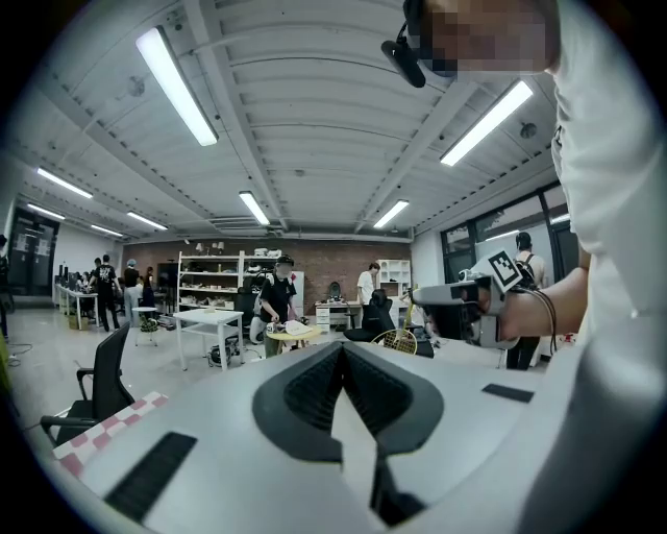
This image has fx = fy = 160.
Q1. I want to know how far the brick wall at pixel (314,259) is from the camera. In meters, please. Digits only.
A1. 4.43

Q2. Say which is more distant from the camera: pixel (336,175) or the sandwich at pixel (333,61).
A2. not in frame

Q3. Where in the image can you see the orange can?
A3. no orange can in this image

